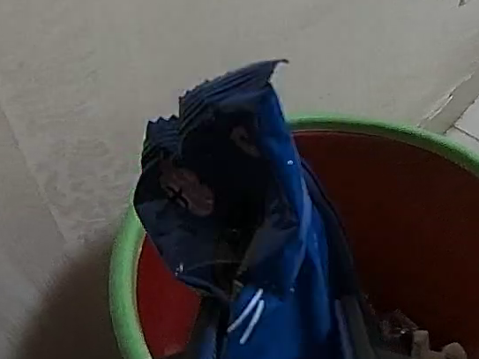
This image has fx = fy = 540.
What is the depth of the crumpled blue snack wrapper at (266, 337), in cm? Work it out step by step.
Actual span ≈ 3.3 cm
Opposite edges: (191, 348), (363, 325)
Span in the image = √((363 - 191)² + (348 - 325)²) = 174 px
Distance from the camera = focal length · actual span / span in the image = 540 · 3.3 / 174 = 10.2 cm
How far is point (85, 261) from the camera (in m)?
0.425
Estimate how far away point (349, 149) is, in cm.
37.1
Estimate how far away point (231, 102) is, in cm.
10.2
